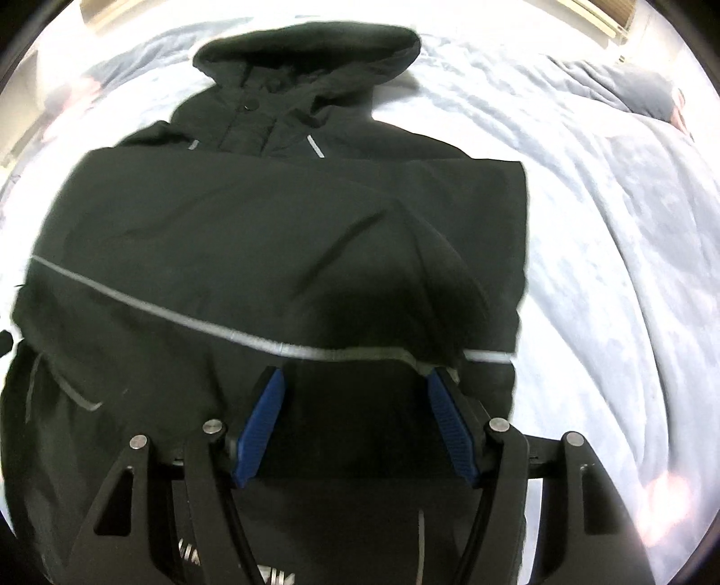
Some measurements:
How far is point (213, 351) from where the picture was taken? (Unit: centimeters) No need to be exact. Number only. 13
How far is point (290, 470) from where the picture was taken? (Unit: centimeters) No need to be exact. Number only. 11
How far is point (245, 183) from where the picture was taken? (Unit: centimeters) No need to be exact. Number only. 15
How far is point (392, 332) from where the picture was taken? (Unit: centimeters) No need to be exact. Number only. 13
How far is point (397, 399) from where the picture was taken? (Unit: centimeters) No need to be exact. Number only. 12
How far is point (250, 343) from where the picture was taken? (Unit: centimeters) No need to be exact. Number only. 13
